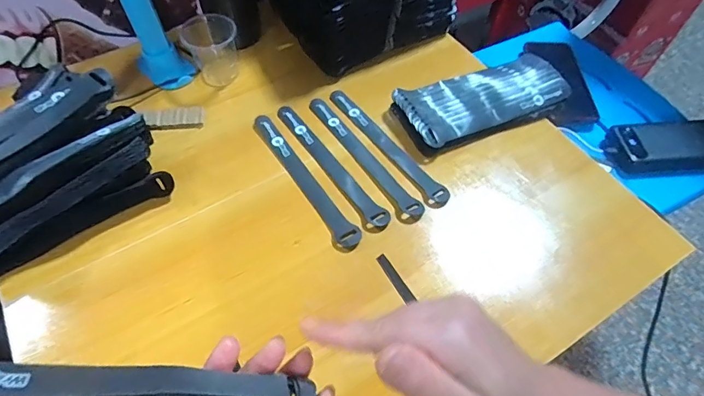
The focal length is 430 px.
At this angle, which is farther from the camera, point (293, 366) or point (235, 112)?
point (235, 112)

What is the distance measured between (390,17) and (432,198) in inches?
10.42

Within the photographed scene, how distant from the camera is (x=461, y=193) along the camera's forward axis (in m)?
0.473

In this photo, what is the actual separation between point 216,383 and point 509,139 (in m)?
0.429

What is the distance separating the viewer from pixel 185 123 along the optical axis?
1.734 feet

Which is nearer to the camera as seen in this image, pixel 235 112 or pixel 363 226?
pixel 363 226

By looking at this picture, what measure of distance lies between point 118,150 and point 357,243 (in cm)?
27.2

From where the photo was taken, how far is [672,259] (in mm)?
453

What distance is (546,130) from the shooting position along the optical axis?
528 millimetres

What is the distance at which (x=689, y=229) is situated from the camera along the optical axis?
120.4 cm

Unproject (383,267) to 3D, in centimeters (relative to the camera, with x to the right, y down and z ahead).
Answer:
(3.1, 6.8, 41.9)

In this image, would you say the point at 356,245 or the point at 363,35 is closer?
the point at 356,245

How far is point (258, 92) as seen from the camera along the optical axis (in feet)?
1.858

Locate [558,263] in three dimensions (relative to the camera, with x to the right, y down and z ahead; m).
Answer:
(0.205, 0.065, 0.426)

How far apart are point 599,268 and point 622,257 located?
0.111 feet

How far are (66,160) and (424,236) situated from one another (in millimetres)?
369

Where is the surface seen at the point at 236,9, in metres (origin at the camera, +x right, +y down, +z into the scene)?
(-0.160, -0.262, 0.597)

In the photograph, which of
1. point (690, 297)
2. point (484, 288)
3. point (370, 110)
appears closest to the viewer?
point (484, 288)

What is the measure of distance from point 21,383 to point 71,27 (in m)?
0.571

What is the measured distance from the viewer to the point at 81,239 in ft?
1.430

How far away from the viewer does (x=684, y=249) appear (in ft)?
1.501

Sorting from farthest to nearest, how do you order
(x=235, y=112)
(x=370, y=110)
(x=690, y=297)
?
(x=690, y=297), (x=370, y=110), (x=235, y=112)

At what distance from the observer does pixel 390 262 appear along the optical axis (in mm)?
423
